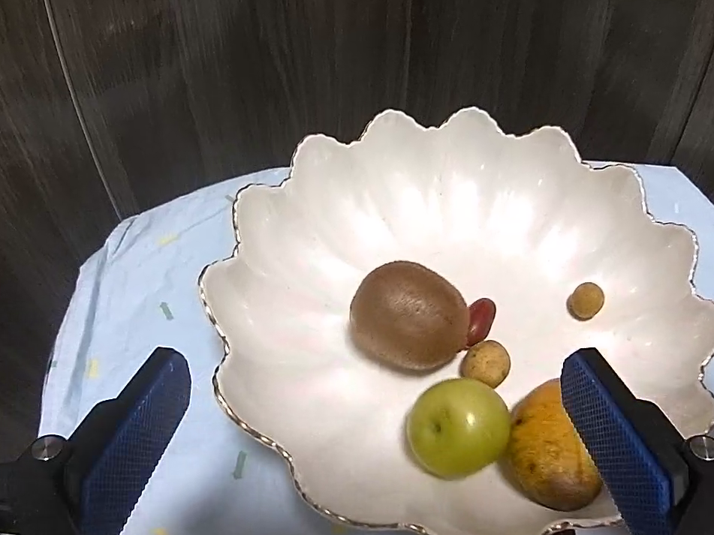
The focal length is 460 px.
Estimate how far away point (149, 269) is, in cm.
29.6
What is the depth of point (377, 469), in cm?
19.8
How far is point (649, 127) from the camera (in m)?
0.432
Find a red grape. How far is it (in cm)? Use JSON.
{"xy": [483, 317], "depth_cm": 25.8}
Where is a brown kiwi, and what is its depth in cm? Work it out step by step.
Position in the image: (409, 316)
Edge pixels: (356, 291), (464, 345)
Apparent size = √((464 − 356)² + (345 − 291)²) = 121 px
Physical size ≈ 6.2 cm
Depth = focal length × physical size / apparent size = 460 × 6.2 / 121 = 23.6 cm
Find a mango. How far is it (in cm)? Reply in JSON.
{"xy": [550, 451], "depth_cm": 17.3}
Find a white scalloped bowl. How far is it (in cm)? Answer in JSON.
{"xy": [456, 132], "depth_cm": 32.5}
